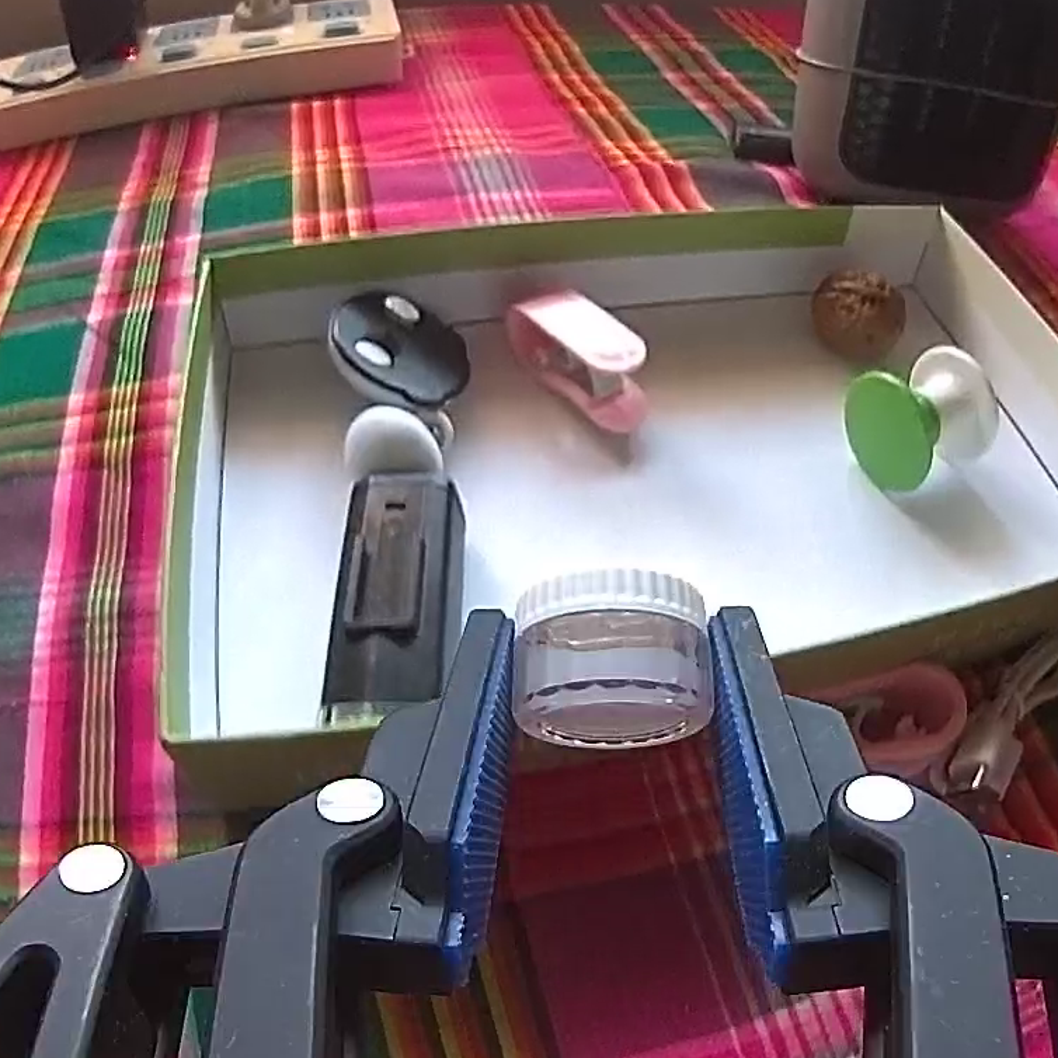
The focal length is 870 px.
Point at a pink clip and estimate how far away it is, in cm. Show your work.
Location: (564, 337)
Opposite edges: (516, 303), (645, 402)
Size in pixels = sqrt((645 - 516)^2 + (402 - 303)^2) = 163 px
Real size: about 4.4 cm
Depth = focal length * real size / size in pixels = 870 * 4.4 / 163 = 23.5 cm
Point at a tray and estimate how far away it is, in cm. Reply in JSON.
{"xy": [735, 489], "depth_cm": 22.3}
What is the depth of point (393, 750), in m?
0.09
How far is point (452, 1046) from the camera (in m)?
0.12
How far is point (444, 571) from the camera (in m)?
0.17
